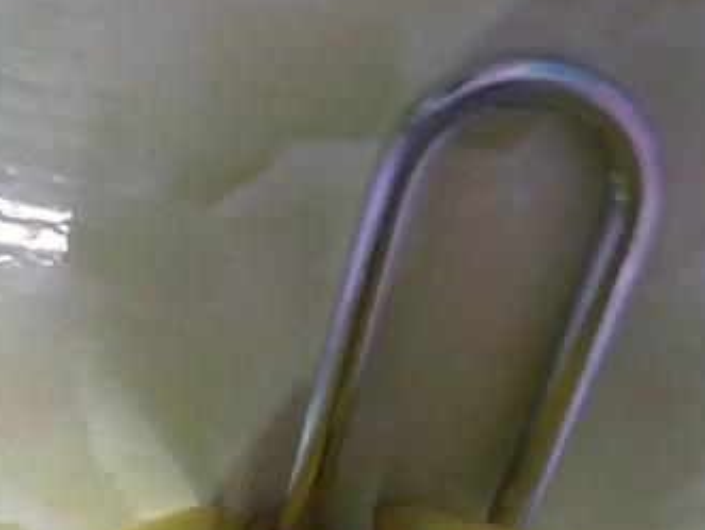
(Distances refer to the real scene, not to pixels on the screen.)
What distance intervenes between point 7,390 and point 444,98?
5.3 cm

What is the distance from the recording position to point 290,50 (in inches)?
2.59

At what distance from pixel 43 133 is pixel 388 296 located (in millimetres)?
34

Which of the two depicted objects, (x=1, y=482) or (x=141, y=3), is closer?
(x=141, y=3)

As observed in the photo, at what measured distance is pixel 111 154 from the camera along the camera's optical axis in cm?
7.0

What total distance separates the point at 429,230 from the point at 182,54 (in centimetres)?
2.6

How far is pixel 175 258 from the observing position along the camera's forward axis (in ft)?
0.248

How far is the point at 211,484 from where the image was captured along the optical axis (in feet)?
0.297

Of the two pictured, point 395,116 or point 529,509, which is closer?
point 395,116

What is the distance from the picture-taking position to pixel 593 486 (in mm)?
91

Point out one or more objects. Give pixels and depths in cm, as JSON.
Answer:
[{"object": "padlock", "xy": [343, 367], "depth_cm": 8.2}]

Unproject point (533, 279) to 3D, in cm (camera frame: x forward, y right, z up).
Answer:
(7.7, 1.6, -0.1)

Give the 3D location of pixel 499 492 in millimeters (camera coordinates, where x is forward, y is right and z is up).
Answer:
(91, 16, -24)

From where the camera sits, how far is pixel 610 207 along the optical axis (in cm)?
7.4

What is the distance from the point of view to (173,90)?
0.067m

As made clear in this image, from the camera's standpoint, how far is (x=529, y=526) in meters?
0.093
